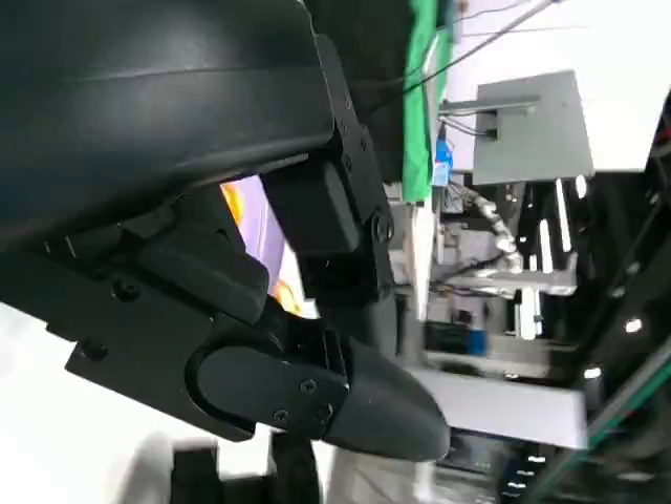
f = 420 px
(1) Pixel (391, 105) or pixel (469, 197), farther from camera?
Solution: Pixel (469, 197).
(2) Give me the depth of pixel (460, 167).
Solution: 2.1 metres.
(3) What's the depth of pixel (548, 54) in this frame?
Solution: 1.7 metres.
(4) In this picture, how far from the camera is pixel (650, 239)?
Solution: 3.2 metres.
